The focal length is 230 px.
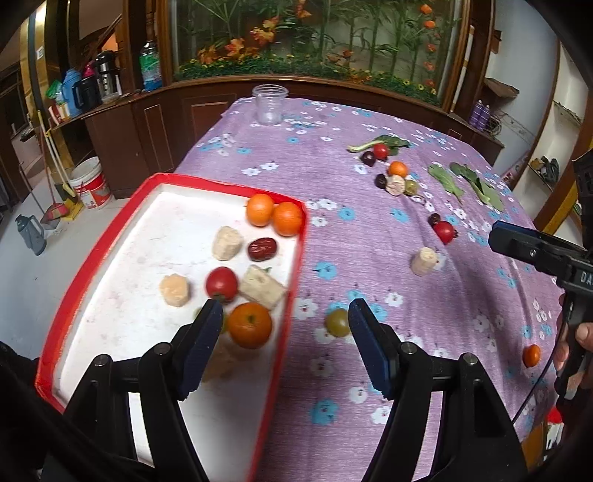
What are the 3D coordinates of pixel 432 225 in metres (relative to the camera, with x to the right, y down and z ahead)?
(0.214, -0.026, 0.282)

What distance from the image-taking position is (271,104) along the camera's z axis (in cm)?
43.5

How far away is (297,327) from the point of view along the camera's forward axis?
0.632 ft

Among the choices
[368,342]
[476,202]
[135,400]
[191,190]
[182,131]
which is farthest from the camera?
[182,131]

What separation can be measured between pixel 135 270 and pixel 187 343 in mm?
170

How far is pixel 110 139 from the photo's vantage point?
1.024 meters

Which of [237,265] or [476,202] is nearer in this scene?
[237,265]

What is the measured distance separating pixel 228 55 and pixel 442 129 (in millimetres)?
1454

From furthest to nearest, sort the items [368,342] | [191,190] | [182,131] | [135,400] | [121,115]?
[182,131]
[121,115]
[191,190]
[135,400]
[368,342]

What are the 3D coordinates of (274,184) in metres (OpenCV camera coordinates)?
(-0.016, -0.084, 0.323)

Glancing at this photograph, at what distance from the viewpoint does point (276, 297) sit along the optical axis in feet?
0.585

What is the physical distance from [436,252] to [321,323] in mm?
178

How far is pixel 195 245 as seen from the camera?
228 millimetres

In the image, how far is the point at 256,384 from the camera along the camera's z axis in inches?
5.93

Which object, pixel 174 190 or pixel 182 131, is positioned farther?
pixel 182 131

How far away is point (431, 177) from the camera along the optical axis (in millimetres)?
369

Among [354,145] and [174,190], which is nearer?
[174,190]

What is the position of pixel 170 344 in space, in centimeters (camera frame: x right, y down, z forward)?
(-4.4, 3.9, 7.3)

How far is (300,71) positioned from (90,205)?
69.63 inches

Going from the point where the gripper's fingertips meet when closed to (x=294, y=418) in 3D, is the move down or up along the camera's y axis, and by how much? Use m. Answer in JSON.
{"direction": "down", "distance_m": 0.102}

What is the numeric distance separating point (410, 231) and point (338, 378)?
0.216 m

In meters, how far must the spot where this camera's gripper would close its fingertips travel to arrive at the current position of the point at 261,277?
0.056

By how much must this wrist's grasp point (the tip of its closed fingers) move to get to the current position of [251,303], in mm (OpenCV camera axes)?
(-25, 11, 39)

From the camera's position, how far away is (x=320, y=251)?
0.250 meters

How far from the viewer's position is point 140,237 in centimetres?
22.5

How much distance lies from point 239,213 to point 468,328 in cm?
30.7

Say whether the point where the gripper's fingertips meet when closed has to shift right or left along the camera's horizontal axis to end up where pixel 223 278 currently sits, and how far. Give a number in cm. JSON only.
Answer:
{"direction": "left", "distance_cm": 5.0}
